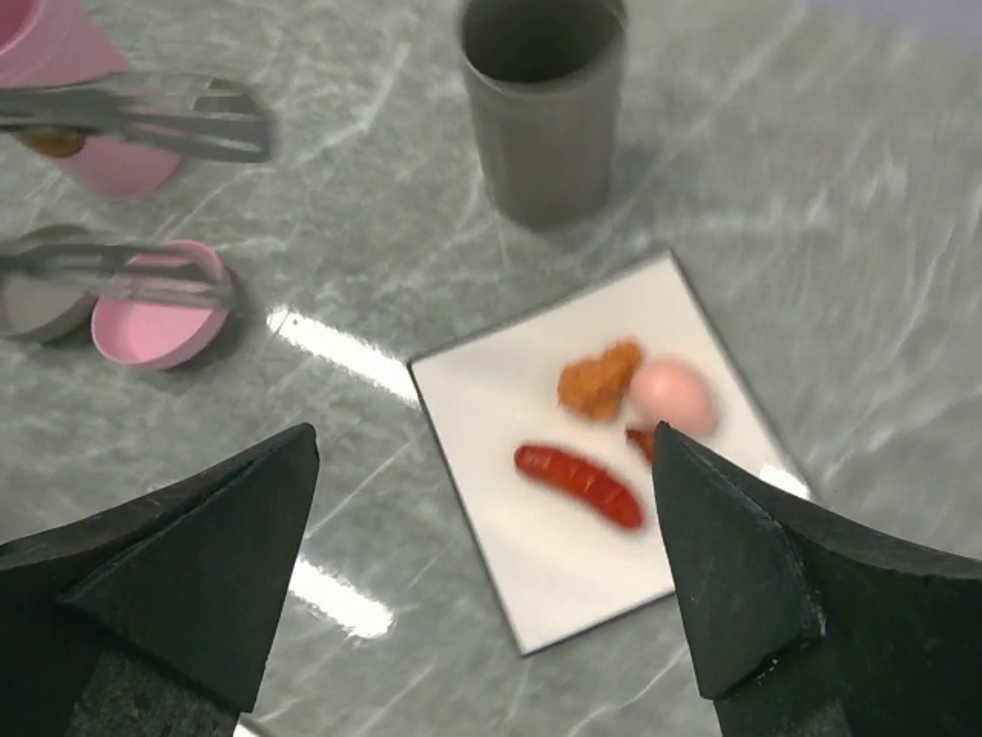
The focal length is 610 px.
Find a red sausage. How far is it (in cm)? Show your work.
Pixel: (547, 464)
Edge pixels: (519, 447), (642, 513)
Size in the image = sqrt((642 - 519)^2 + (513 - 447)^2) = 140 px
Real size: about 9.1 cm
Distance = focal length * real size / size in the image = 610 * 9.1 / 140 = 39.6 cm
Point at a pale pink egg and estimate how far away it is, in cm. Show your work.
Pixel: (669, 392)
Edge pixels: (633, 381), (715, 407)
Size in the image = sqrt((715 - 633)^2 + (407 - 381)^2) = 86 px
Real size: about 5.6 cm
Distance = focal length * real size / size in the image = 610 * 5.6 / 86 = 39.7 cm
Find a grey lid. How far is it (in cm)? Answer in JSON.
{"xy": [39, 310], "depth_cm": 49.8}
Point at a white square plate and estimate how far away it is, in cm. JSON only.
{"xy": [568, 571], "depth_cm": 39.7}
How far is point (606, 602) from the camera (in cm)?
38.8
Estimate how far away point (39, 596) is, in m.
0.062
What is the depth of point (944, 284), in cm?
44.5
